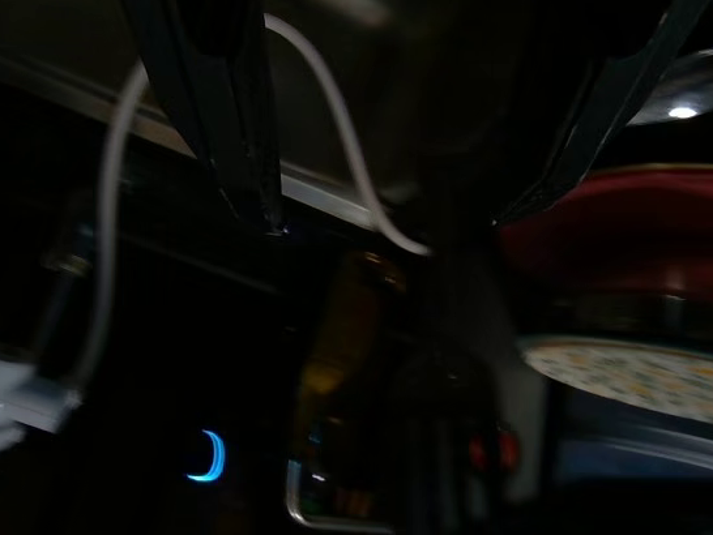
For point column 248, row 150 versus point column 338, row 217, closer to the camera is point column 248, row 150.
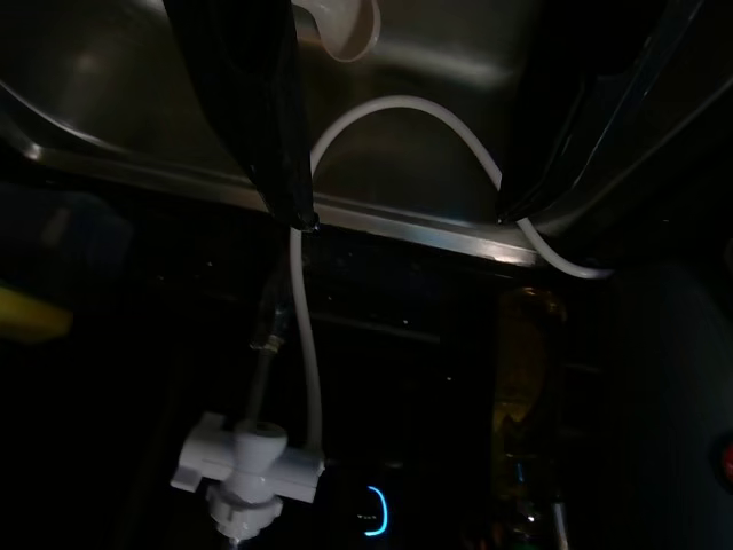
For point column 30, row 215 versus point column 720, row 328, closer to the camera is point column 720, row 328.
